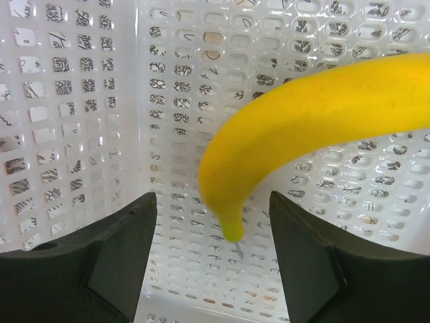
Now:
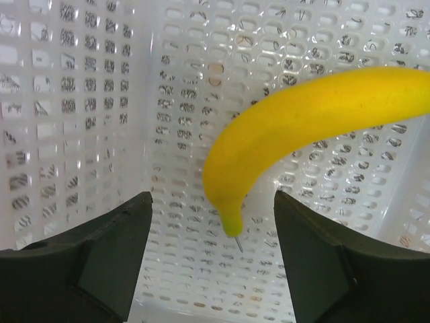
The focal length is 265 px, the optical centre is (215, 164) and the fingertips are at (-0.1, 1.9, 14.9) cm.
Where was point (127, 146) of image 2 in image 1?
[128, 130]
